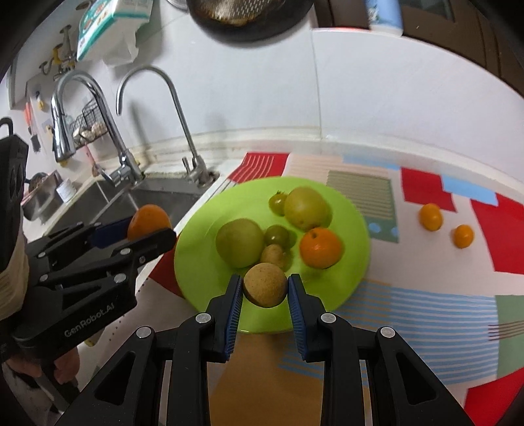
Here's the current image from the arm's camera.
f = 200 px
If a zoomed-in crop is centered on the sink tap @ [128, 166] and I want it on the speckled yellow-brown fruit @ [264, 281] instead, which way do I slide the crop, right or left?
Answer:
right
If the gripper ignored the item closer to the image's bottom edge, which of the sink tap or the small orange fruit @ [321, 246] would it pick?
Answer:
the sink tap
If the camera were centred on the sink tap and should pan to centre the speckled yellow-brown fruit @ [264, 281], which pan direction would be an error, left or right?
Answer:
left
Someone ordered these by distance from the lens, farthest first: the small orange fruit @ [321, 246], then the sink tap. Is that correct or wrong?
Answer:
wrong
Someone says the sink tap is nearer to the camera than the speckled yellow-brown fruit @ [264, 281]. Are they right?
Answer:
no
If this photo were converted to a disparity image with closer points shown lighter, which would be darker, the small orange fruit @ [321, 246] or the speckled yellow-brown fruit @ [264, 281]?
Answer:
the small orange fruit
